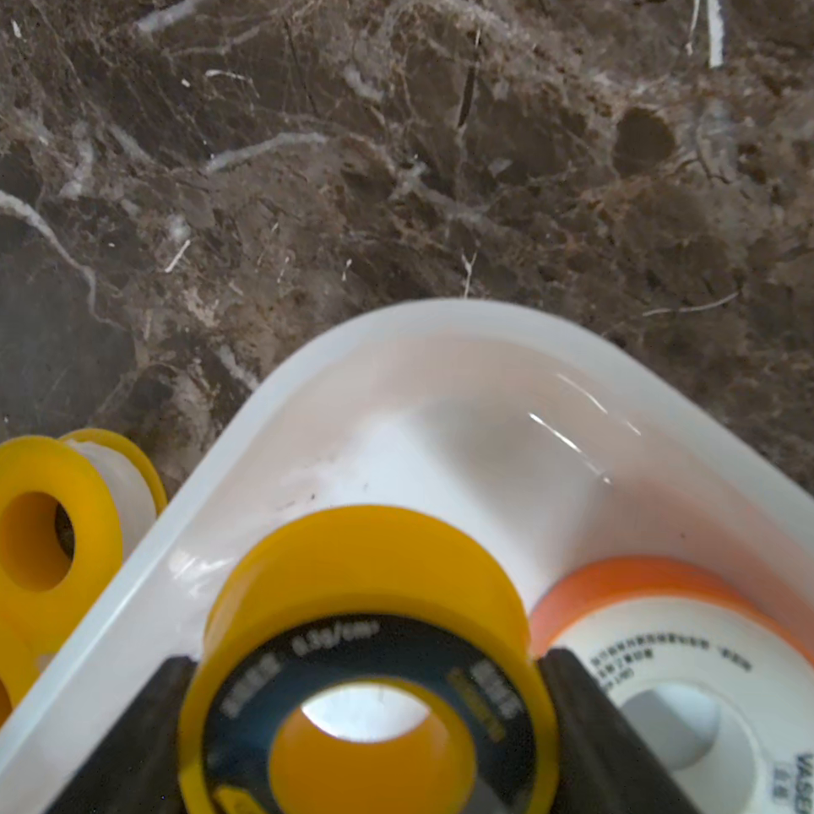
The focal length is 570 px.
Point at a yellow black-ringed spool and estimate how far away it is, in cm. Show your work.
Pixel: (351, 575)
Endpoints: (190, 687), (544, 687)
Span in pixels = 544 - 190 = 354 px
Real span: about 4.7 cm
Depth = focal length * real span / span in pixels = 570 * 4.7 / 354 = 7.6 cm
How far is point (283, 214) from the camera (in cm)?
17.7
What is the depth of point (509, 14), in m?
0.163
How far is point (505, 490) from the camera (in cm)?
15.5
